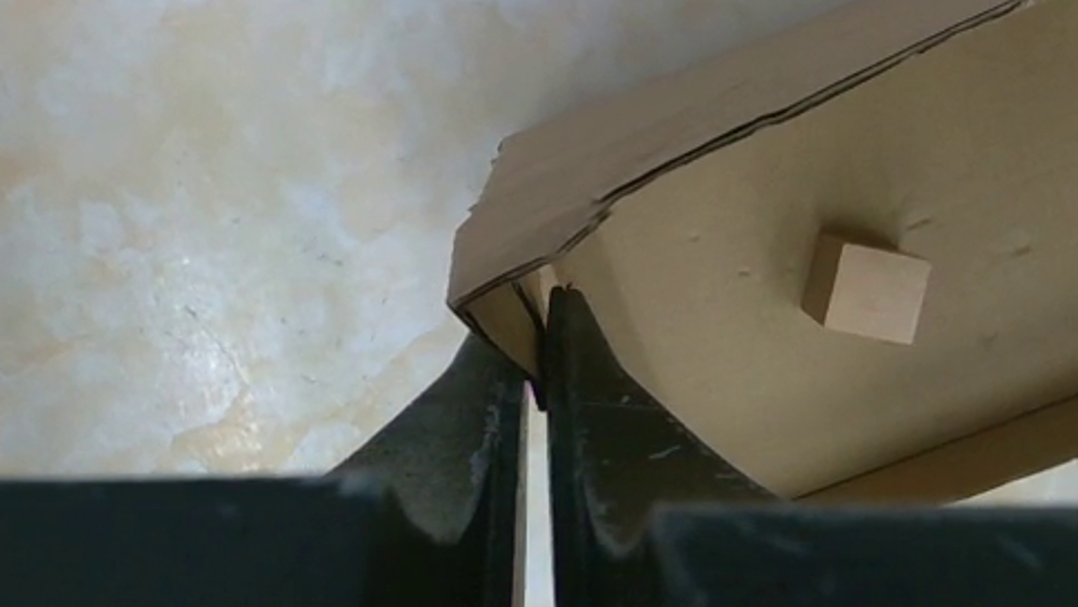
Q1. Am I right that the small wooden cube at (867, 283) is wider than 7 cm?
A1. no

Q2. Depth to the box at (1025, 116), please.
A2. about 27.3 cm

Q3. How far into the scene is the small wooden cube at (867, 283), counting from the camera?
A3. about 26.3 cm

